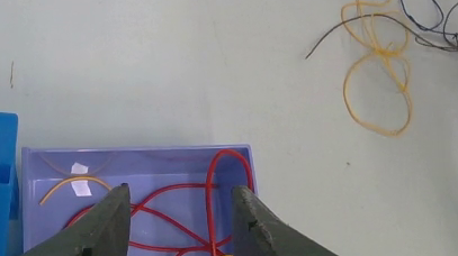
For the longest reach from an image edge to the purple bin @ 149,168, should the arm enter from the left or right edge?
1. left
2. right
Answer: 2
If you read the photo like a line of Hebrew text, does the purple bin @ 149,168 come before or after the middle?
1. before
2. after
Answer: 2
